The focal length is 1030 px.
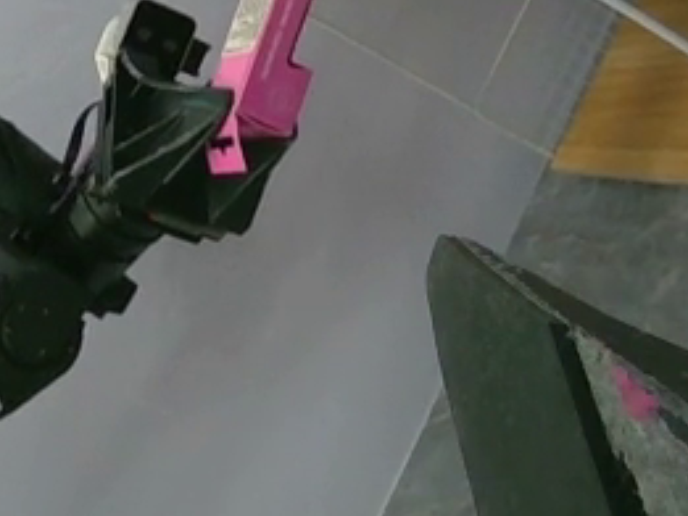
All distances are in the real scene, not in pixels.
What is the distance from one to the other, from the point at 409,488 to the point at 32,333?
1.090ft

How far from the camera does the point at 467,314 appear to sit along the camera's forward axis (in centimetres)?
14.2

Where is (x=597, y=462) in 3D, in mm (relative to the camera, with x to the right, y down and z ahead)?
(23, 19, 105)

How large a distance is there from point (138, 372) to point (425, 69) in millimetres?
330

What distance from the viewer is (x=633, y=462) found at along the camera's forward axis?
98 millimetres

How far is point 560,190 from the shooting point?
775 millimetres

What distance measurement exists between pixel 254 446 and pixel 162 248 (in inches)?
6.76

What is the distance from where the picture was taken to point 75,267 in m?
0.575

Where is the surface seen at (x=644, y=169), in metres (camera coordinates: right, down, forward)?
(0.181, -0.057, 0.671)

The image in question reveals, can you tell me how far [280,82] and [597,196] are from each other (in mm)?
323

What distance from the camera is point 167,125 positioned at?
1.631 ft

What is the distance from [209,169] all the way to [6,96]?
0.313 m

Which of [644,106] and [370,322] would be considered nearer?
[644,106]

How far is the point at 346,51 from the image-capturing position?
81.8cm

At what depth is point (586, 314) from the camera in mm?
119

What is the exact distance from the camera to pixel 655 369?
103 mm

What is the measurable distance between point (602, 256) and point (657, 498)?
615 mm

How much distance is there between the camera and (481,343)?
0.448 ft

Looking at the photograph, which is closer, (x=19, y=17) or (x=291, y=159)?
(x=19, y=17)

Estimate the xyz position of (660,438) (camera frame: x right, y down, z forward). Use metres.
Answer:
(0.025, 0.014, 0.093)
